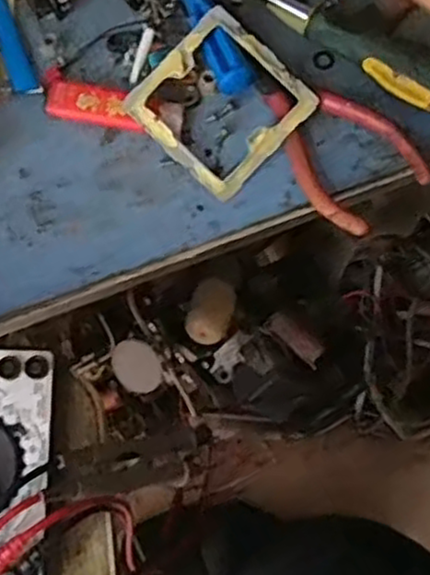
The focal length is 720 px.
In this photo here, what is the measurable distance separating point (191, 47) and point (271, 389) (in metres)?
0.448

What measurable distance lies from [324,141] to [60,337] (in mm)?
412

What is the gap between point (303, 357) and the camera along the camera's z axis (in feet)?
2.425

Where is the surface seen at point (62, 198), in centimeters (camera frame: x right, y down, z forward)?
(-8.9, -5.2, 41.2)

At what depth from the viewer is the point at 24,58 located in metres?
0.427

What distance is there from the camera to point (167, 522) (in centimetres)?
78.1

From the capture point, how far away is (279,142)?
0.410 metres

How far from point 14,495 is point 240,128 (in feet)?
0.768

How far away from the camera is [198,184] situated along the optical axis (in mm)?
413

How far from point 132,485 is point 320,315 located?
49.4 cm

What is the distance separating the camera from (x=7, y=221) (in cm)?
41.1

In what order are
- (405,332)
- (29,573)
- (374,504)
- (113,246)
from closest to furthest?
(29,573)
(113,246)
(405,332)
(374,504)

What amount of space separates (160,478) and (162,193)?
15.8cm

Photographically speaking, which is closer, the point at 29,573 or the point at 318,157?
the point at 29,573

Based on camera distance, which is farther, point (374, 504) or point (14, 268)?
point (374, 504)

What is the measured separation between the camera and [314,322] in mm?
844

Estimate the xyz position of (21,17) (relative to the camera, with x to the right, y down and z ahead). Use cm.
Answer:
(-12.2, -17.0, 44.0)

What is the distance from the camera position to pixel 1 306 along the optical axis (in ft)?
1.315

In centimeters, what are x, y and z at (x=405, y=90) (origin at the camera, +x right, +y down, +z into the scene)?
(11.0, -11.4, 40.9)

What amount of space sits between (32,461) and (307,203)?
0.660 ft

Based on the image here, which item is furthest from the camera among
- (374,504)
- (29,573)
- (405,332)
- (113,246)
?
(374,504)

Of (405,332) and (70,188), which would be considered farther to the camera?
(405,332)

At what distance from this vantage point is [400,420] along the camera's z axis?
0.833m
